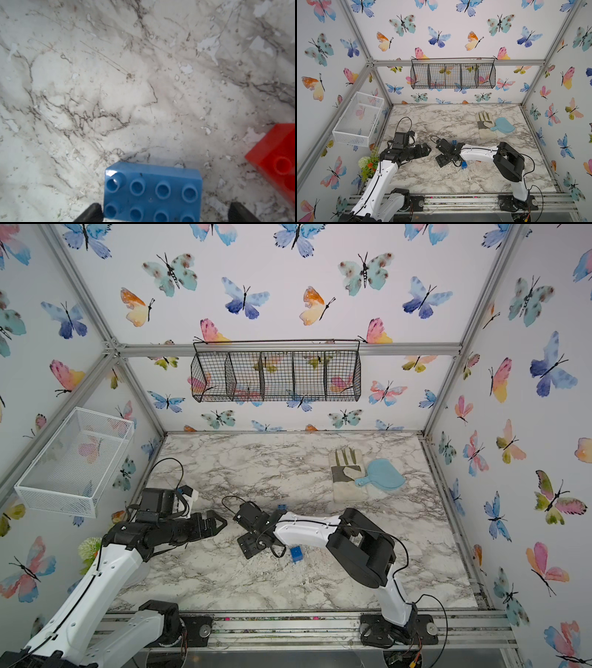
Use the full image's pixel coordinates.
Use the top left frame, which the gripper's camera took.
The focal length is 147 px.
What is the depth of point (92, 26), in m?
0.116
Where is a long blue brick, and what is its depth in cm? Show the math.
Pixel: (153, 196)
Edge pixels: (104, 191), (201, 201)
Size in the image = sqrt((201 - 104)**2 + (201 - 191)**2) = 98 px
Physical size ~ 6.0 cm
Distance = focal length * physical size / size in the image = 147 * 6.0 / 98 = 9.0 cm
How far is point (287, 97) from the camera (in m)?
0.102
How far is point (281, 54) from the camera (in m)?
0.102
